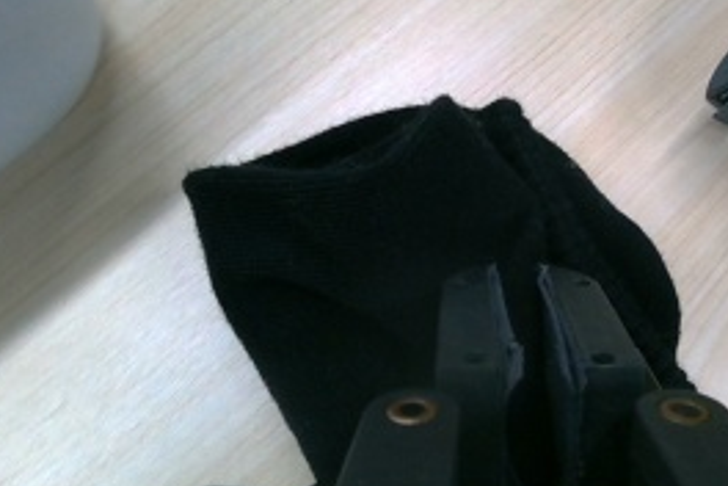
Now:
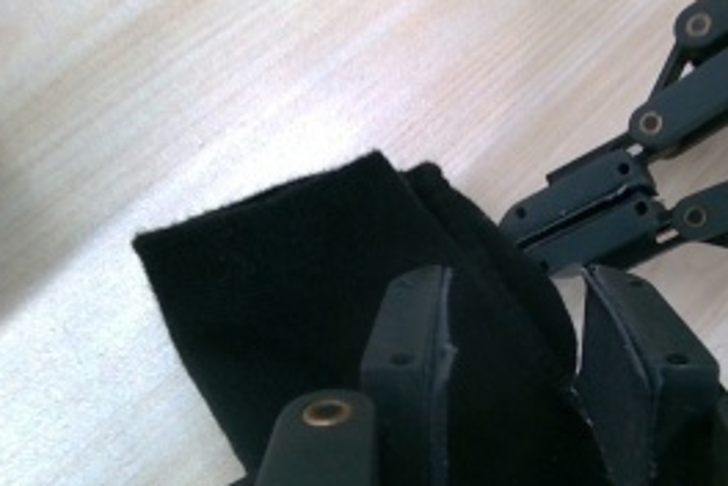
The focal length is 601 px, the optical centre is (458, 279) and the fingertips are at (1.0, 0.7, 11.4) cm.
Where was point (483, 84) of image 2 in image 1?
out of view
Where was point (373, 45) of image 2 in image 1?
out of view
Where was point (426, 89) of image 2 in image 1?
[569, 0]
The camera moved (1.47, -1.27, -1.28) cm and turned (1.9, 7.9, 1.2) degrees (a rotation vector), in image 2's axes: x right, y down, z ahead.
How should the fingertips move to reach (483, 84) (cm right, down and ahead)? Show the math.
Match in image 1: out of view, so can't triangulate
Estimated depth ≈ 17.6 cm
Right of the camera = (x - centre x) * depth / focal length = (483 - 458) * 17.6 / 601 = 0.7 cm
Down from the camera = (y - centre y) * depth / focal length = (84 - 279) * 17.6 / 601 = -5.7 cm
From the fingertips = (right, down, depth) - fingertips = (0.7, -5.7, 17.6) - (1.0, 0.7, 11.4) = (-0.3, -6.4, 6.2) cm
Between the fingers? no
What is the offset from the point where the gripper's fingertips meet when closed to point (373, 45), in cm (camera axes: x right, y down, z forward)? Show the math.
Match in image 1: out of view, so can't triangulate
Estimated depth ≈ 16.7 cm
Right of the camera = (x - centre x) * depth / focal length = (373 - 458) * 16.7 / 601 = -2.4 cm
Down from the camera = (y - centre y) * depth / focal length = (45 - 279) * 16.7 / 601 = -6.5 cm
From the fingertips = (right, down, depth) - fingertips = (-2.4, -6.5, 16.7) - (1.0, 0.7, 11.4) = (-3.4, -7.2, 5.3) cm
Between the fingers? no
